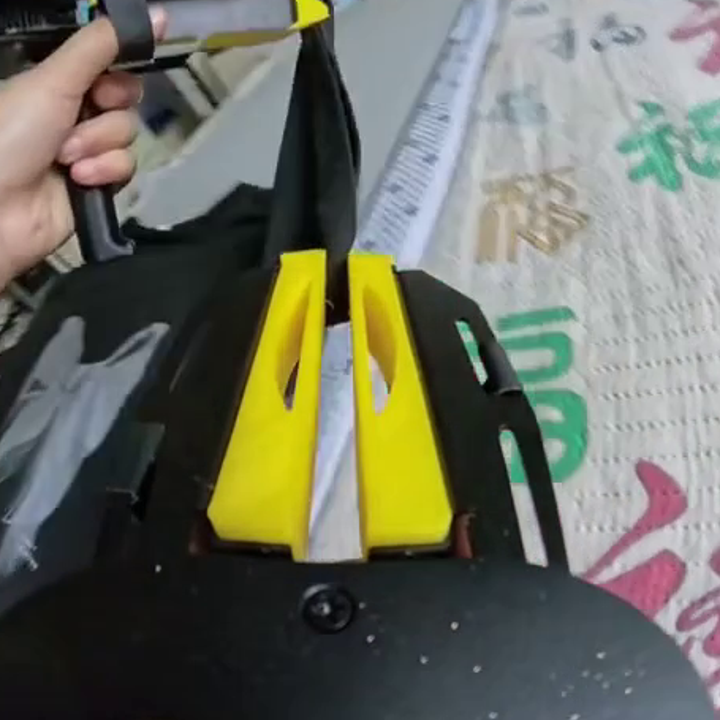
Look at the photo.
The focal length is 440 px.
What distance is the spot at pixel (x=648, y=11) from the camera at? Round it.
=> I'd say 48 centimeters.
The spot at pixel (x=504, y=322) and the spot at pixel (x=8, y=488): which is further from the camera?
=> That's the spot at pixel (x=8, y=488).
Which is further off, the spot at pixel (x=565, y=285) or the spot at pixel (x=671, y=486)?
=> The spot at pixel (x=565, y=285), it's more distant.
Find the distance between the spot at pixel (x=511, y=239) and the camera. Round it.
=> 38 centimeters.
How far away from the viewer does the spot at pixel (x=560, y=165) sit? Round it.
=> I'd say 40 centimeters.
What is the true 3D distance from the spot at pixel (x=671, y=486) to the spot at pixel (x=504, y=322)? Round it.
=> About 17 centimeters apart.
